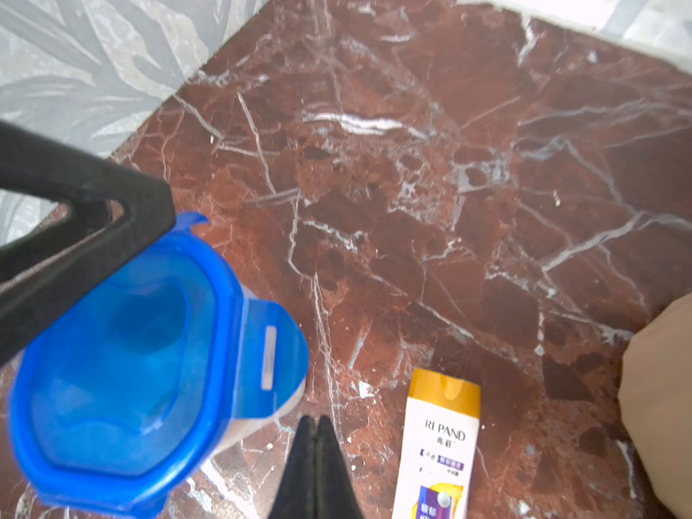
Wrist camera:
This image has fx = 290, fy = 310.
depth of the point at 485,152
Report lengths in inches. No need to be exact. 11 in
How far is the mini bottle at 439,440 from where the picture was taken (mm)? 181 mm
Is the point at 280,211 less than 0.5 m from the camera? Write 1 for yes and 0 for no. 1
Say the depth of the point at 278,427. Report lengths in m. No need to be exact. 0.21 m
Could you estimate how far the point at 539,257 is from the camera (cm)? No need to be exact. 24 cm
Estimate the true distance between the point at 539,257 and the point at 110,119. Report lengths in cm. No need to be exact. 50 cm
